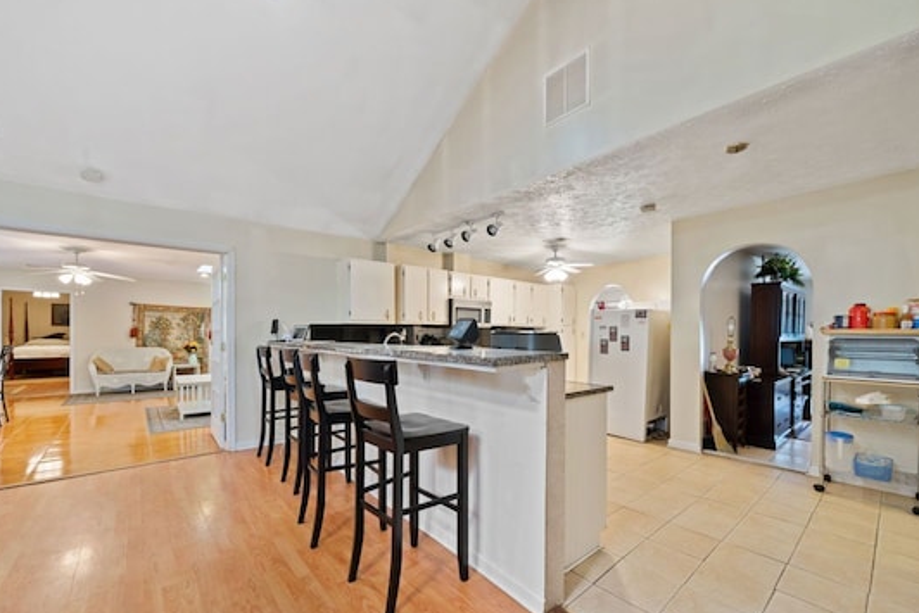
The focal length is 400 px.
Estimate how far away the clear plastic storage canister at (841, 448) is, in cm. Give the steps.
Edge pixels: (839, 430), (839, 471)
Physical size ~ 34.2 cm
Size in pixels = 471 - 430 = 41 px
Depth = focal length * physical size / size in pixels = 400 * 34.2 / 41 = 333.7 cm
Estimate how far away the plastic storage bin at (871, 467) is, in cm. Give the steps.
Edge pixels: (853, 464), (893, 470)
Physical size ~ 31.0 cm
Size in pixels = sqrt((893 - 853)**2 + (470 - 464)**2) = 40 px
Depth = focal length * physical size / size in pixels = 400 * 31.0 / 40 = 310.0 cm
